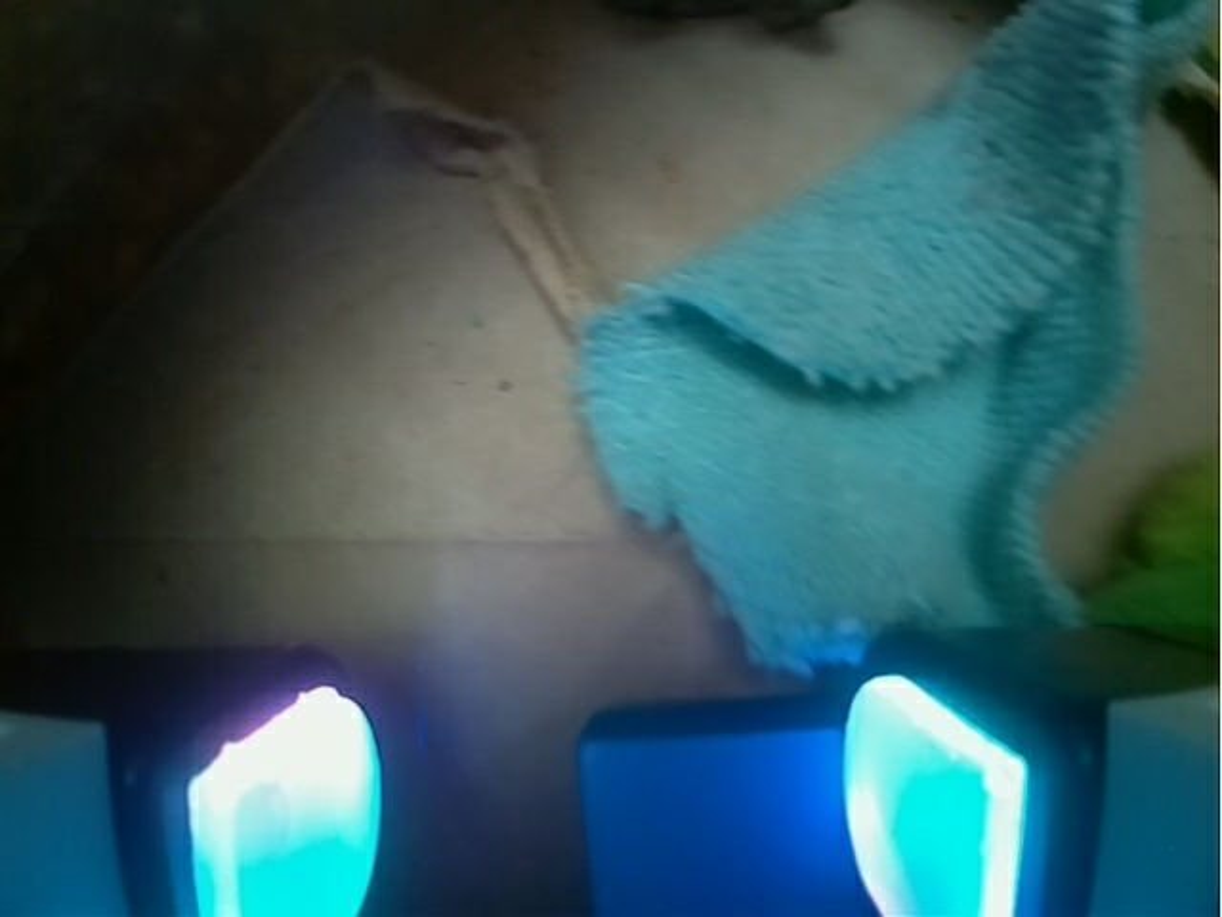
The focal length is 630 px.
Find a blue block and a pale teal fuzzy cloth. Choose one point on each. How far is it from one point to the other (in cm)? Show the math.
Blue block: pixel (718, 812), depth ~ 8.5 cm
Pale teal fuzzy cloth: pixel (881, 419), depth ~ 9.4 cm
Gap in the image plane ~ 6.1 cm
Depth gap = 9.4 - 8.5 = 0.9 cm
Total distance = sqrt(gap in the image plane**2 + depth gap**2) = sqrt(6.1**2 + 0.9**2) = 6.2 cm
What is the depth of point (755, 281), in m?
0.09
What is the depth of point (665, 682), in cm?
10.2
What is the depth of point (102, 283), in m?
0.11
